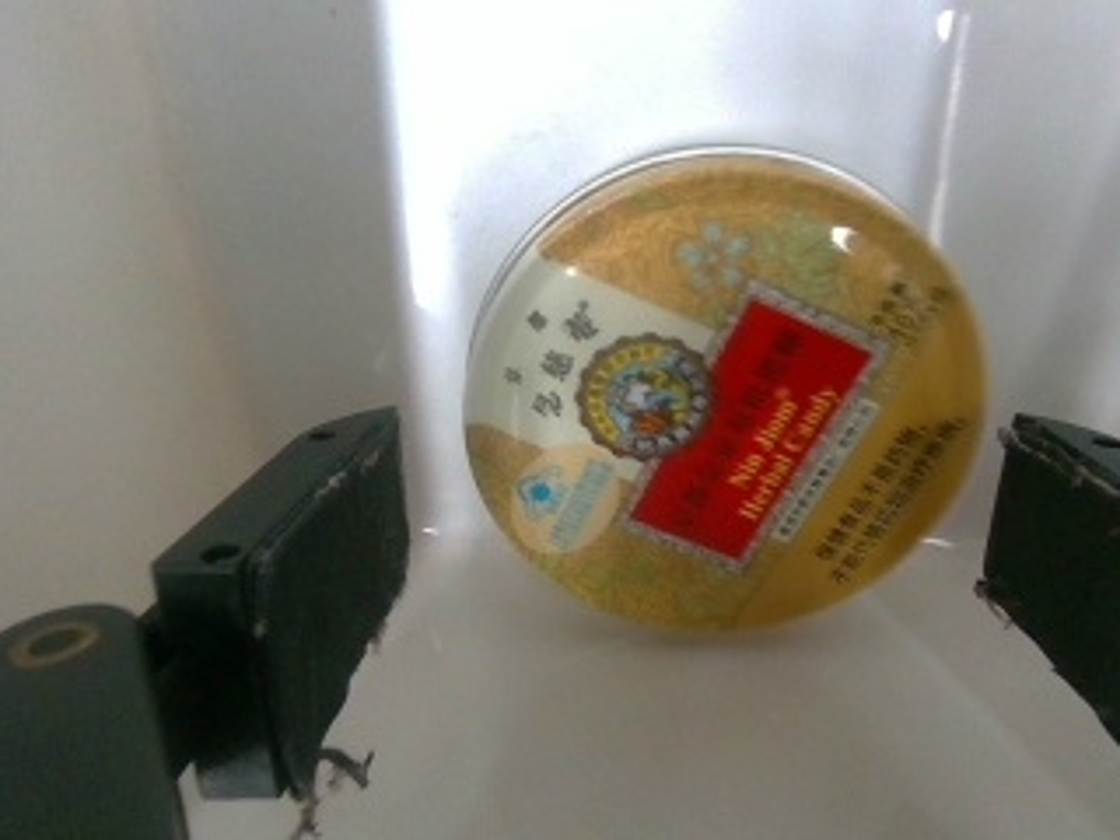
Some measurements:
Prompt: Is the round gold candy tin's width bigger than 10 cm? Return a boolean.
Response: False

Prompt: Estimate the distance from the camera to the round gold candy tin. Answer in a sentence.
Response: I'd estimate 9.8 cm.

Prompt: What is the distance between the camera and the box? Tell me briefly.
Response: Approximately 12.1 cm.

